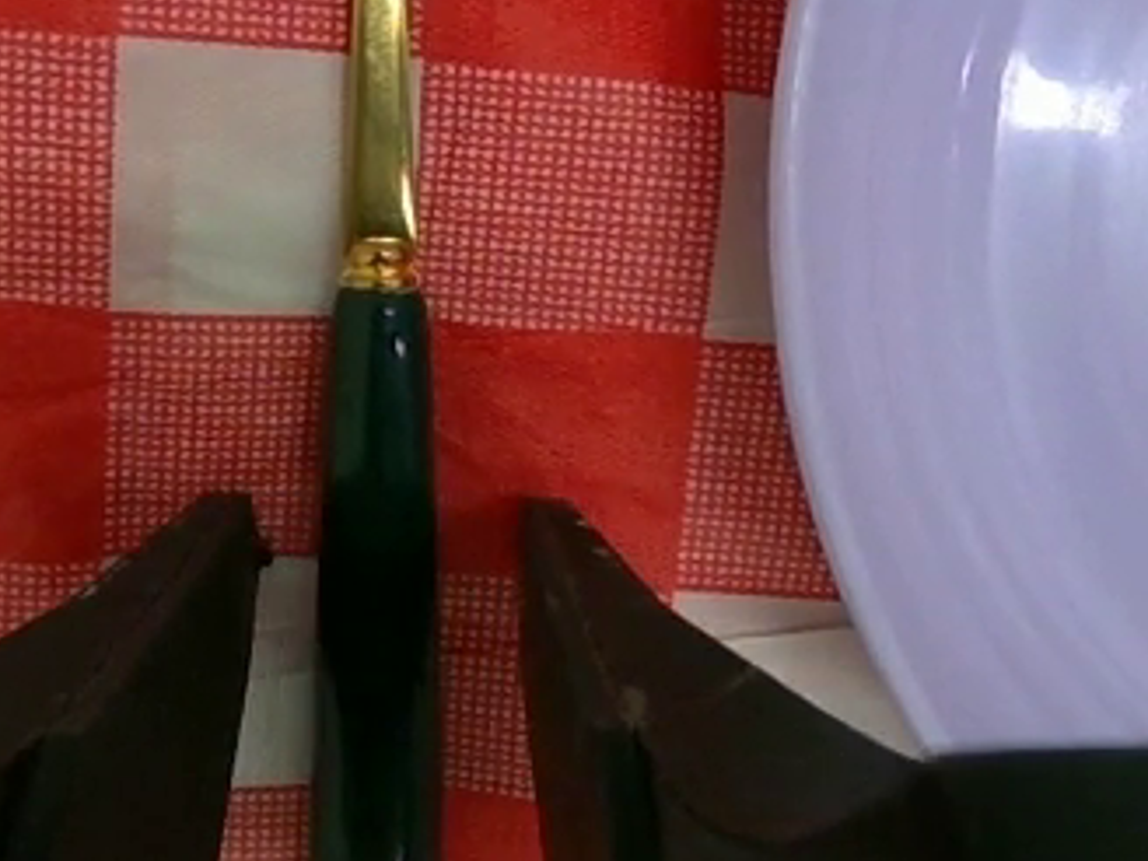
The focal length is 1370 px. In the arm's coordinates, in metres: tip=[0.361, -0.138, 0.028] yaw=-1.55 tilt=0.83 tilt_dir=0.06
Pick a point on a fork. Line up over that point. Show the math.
Fork: pixel (379, 568)
Spot straight below the gripper: (403, 525)
Gap right in the image ≈ -0.002 m
Gap up in the image ≈ -0.003 m
Image right, in the arm's axes = (cos(yaw), sin(yaw)) = (cos(-1.55), sin(-1.55)) = (0.021, -1.000)
Image up, in the arm's axes = (-sin(yaw), cos(yaw)) = (1.000, 0.021)
Move = gap right × image right + gap up × image up = -0.002 × (0.021, -1.000) + (-0.003) × (1.000, 0.021) = (-0.003, 0.002) m
Target = tip + move = (0.361, -0.138) + (-0.003, 0.002) = (0.358, -0.136) m
Distance to move = √((-0.003)² + 0.002²) = 0.004 m
Lined up already (within 0.02 m)? 0.004 < 0.02, so yes
